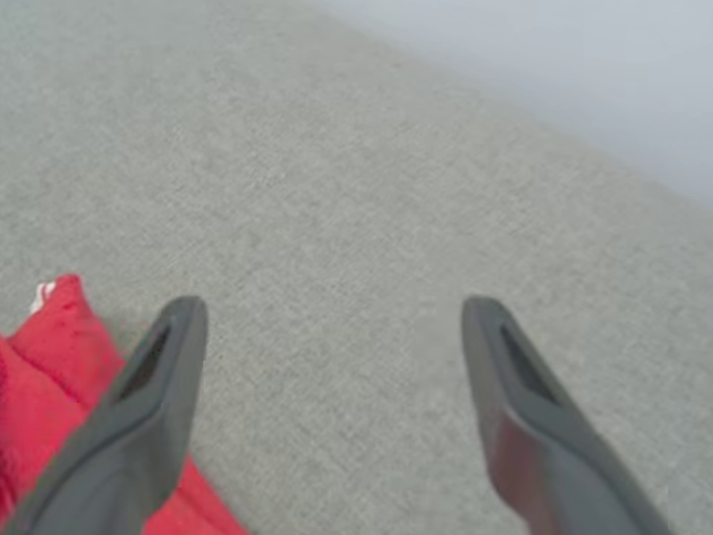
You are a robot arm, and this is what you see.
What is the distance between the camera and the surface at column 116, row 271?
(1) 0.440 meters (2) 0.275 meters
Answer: 2
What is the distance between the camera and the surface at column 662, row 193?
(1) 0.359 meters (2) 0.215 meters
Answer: 1
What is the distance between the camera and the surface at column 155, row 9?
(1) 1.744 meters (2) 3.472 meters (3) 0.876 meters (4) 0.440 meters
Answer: 4
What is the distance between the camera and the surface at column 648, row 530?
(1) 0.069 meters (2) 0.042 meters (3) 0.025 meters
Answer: 1
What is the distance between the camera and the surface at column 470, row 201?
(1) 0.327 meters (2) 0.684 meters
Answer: 1
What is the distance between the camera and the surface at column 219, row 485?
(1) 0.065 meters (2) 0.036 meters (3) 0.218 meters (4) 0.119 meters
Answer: 3
